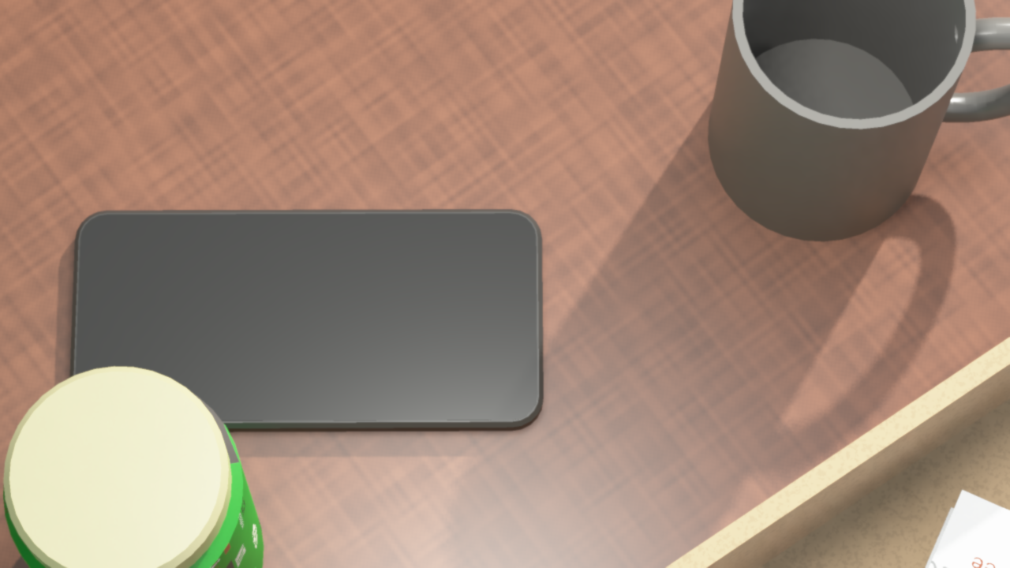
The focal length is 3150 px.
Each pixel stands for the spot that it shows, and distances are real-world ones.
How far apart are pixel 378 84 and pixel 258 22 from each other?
46 mm

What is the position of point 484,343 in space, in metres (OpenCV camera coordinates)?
(-0.007, 0.019, 1.023)

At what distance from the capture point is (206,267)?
3.378 feet

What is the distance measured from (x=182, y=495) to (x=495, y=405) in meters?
0.150

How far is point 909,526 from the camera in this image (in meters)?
1.011

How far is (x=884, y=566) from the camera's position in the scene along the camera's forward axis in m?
1.007

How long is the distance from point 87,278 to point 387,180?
104mm

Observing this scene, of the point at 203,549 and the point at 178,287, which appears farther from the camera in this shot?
the point at 178,287

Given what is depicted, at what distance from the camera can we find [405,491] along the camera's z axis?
1017 millimetres

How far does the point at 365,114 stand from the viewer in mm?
1054

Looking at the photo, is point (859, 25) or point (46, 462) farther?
point (859, 25)

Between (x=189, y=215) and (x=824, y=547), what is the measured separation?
0.767 feet

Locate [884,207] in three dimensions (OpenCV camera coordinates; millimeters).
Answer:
(123, -25, 1024)

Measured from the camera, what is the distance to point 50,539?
2.933ft

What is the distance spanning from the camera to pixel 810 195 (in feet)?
3.274

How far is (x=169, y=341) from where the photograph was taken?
1022 millimetres

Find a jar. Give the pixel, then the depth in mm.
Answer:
(128,479), 899 mm
